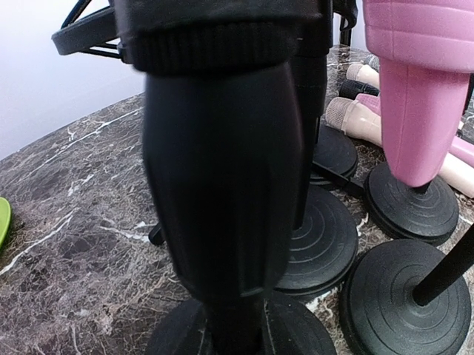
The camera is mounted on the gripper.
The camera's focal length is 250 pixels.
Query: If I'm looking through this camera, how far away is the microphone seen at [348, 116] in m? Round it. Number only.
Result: 0.28
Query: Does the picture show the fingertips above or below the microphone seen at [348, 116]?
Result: below
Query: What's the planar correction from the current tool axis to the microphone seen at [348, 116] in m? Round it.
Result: right by 0.14 / up by 0.04
